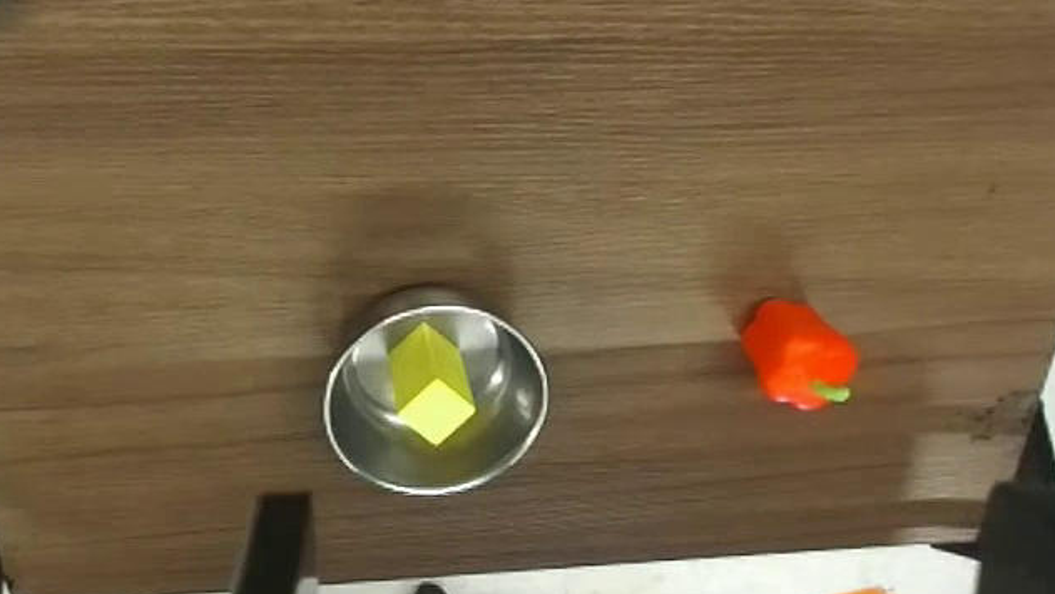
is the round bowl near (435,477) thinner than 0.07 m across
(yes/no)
no
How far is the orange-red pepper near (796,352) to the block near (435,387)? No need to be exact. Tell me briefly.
It comes to 0.19 m.
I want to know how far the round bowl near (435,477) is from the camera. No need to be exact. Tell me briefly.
Looks like 0.71 m.
